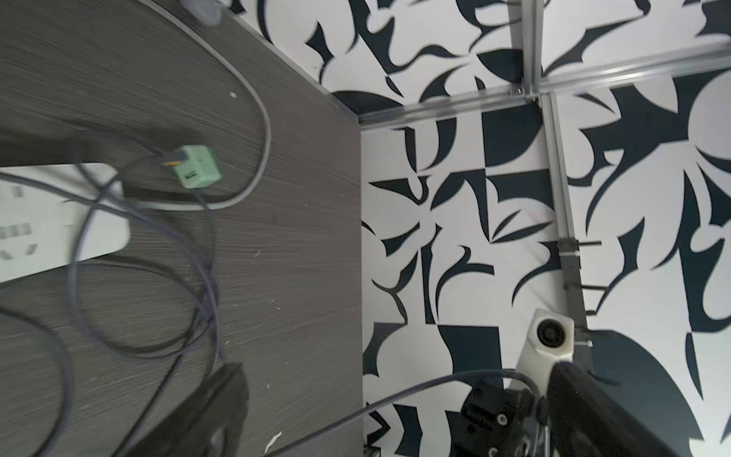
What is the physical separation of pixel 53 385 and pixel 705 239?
925 mm

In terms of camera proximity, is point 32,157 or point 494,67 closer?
point 32,157

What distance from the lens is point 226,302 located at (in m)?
0.458

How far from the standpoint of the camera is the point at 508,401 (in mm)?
243

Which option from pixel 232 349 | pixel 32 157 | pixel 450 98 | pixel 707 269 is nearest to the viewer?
pixel 32 157

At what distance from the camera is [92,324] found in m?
0.324

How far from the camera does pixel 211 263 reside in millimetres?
432

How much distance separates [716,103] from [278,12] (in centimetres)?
82.2

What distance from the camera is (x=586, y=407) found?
0.241 feet

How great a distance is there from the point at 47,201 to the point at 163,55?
0.201 meters

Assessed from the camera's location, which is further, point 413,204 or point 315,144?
point 413,204

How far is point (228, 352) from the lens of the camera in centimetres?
45.9

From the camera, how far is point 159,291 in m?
0.378

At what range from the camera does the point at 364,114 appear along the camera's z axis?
876mm

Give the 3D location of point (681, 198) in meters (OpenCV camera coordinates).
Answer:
(0.607, -0.052, 0.596)

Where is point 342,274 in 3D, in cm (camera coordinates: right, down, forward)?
(-4.5, 8.7, 73.0)

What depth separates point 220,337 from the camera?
448mm

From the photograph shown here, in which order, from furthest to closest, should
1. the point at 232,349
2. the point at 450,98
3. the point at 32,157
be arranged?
the point at 450,98 > the point at 232,349 > the point at 32,157

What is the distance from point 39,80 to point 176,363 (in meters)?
0.278

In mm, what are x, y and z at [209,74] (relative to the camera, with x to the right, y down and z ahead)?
(-202, -189, 438)

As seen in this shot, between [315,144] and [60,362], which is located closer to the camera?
[60,362]

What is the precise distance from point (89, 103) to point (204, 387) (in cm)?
34.2

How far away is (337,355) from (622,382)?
21.39 inches
